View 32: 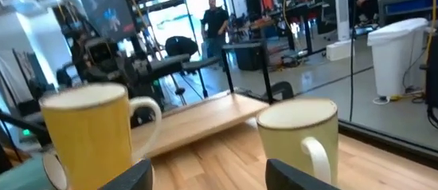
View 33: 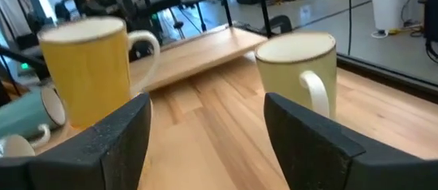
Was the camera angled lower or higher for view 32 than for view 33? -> higher
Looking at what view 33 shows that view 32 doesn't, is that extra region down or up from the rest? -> down
